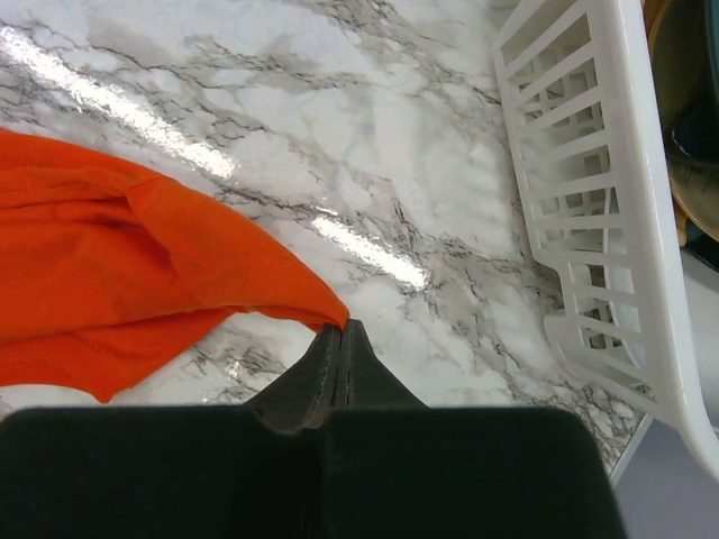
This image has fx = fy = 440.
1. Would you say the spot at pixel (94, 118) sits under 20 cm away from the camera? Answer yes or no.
no
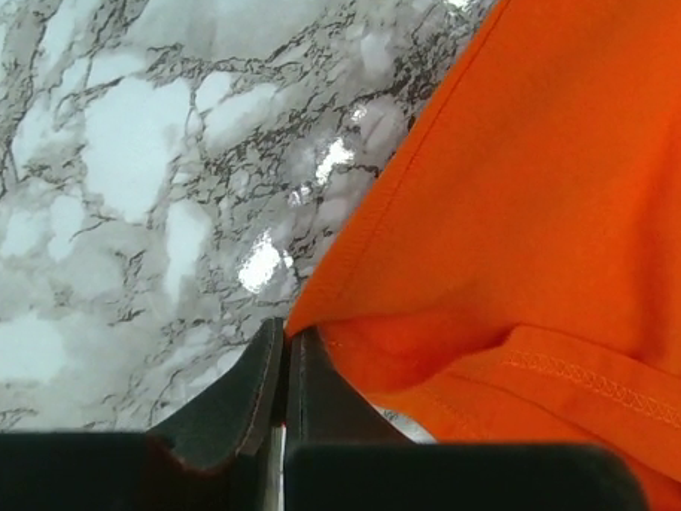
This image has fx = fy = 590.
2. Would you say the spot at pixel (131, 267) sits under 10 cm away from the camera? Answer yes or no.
no
